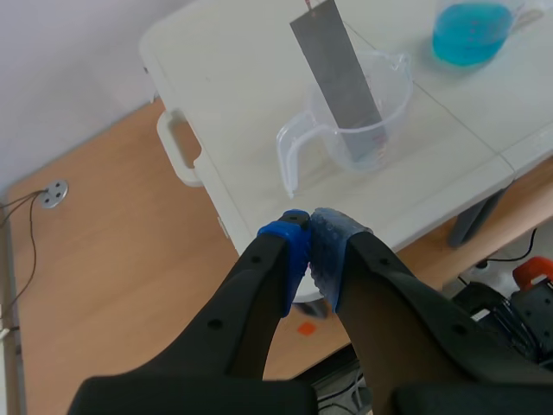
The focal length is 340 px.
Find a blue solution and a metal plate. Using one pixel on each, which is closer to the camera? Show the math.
Blue solution: pixel (471, 30), depth: about 34.0 cm
Metal plate: pixel (56, 189), depth: about 76.9 cm
Comparison: 34.0 < 76.9
Answer: blue solution
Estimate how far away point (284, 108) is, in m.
0.43
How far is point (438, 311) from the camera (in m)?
0.07
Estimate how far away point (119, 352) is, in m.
0.57
